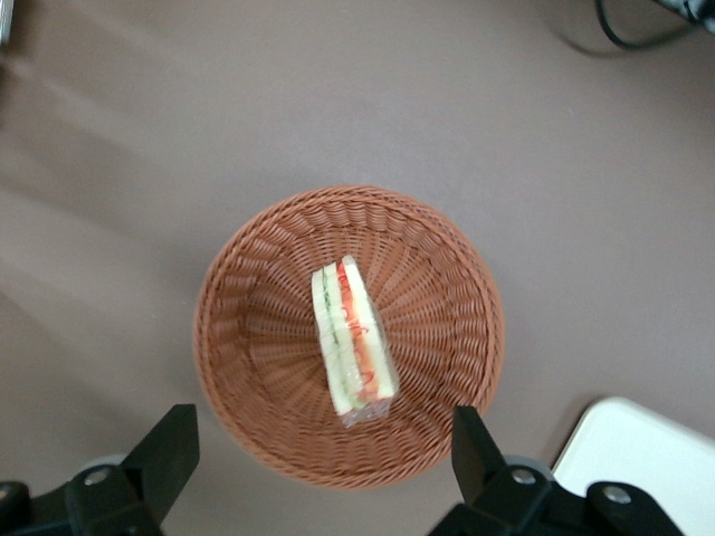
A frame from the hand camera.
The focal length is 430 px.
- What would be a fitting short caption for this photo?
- Wrapped sandwich in a wicker basket
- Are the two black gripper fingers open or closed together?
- Open
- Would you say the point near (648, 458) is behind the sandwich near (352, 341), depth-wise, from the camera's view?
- yep
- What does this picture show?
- A wrapped white-bread sandwich lies in a round reddish-brown woven basket on a plain grey surface, with two black gripper fingers at the bottom edge and part of a white object at the lower right.
